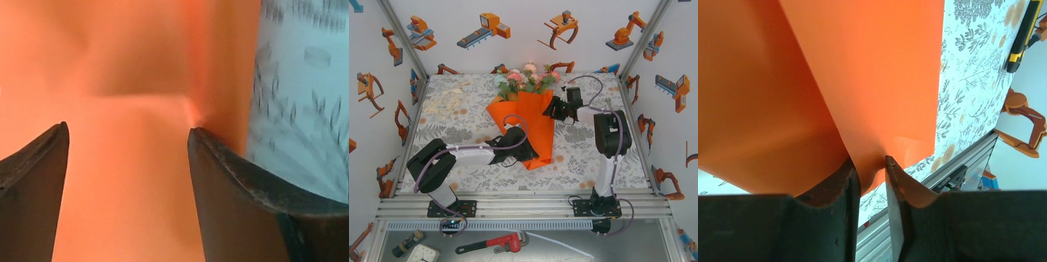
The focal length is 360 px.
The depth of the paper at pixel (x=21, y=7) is 16.1 centimetres.
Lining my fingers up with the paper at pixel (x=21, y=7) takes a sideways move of 4.9 centimetres left.
